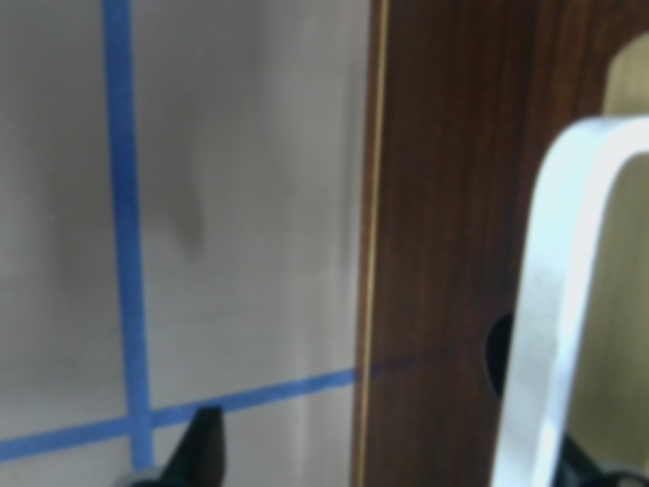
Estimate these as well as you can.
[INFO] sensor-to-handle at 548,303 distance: 0.11 m
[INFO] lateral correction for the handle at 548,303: right by 0.04 m
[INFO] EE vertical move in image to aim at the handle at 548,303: up
